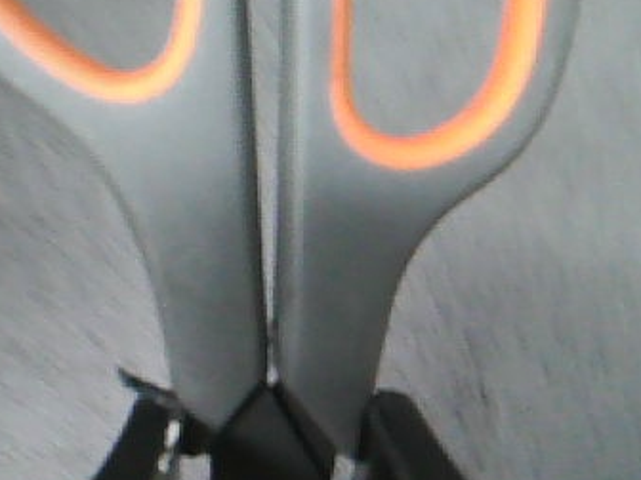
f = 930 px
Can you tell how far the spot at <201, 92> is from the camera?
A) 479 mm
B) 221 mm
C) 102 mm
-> C
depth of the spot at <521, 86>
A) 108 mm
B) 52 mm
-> A
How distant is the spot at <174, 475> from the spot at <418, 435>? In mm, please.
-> 27 mm.
